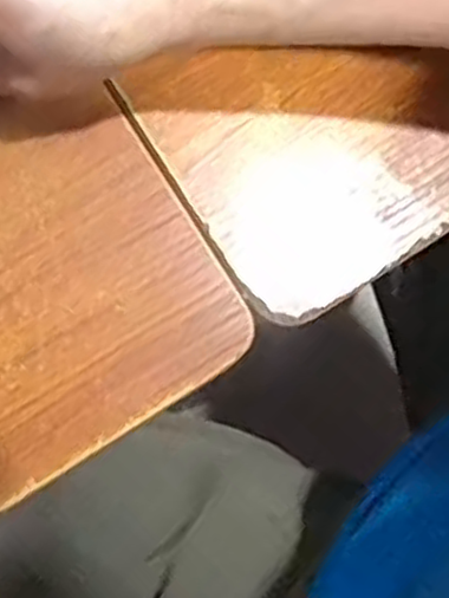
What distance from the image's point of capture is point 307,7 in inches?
11.16

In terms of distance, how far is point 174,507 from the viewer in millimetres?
478

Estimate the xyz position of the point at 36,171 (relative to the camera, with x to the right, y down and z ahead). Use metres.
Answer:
(-0.081, -0.055, 0.345)

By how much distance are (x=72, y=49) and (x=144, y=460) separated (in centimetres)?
27.6

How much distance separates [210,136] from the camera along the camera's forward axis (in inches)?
13.89

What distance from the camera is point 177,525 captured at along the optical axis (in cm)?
47.2

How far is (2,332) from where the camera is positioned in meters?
0.34

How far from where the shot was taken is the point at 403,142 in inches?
14.29

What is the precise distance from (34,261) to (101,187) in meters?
0.04

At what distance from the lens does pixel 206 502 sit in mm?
486

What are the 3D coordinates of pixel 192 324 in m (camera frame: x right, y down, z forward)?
(-0.014, 0.010, 0.347)

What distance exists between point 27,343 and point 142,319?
49mm

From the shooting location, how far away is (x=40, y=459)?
1.107 ft

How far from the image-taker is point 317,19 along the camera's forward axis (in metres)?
0.29

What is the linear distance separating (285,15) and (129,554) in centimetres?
29.9

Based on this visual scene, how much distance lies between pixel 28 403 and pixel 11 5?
16.1 cm

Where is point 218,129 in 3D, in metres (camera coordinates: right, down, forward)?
(-0.003, -0.074, 0.352)

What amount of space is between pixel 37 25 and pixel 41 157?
82mm
